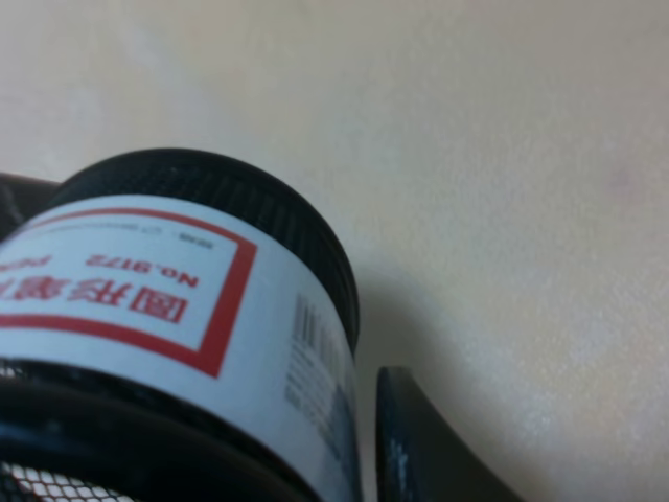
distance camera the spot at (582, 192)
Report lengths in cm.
21.6
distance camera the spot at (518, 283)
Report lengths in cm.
21.8
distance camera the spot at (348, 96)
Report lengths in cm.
22.6
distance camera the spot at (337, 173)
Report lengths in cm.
22.6
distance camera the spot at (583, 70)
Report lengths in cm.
21.7
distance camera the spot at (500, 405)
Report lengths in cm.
21.8
